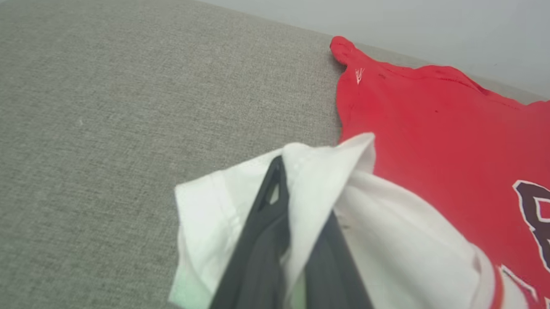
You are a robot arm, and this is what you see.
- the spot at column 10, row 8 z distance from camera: 29.8 centimeters
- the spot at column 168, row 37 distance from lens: 28.9 centimeters
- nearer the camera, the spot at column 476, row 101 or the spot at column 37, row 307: the spot at column 37, row 307
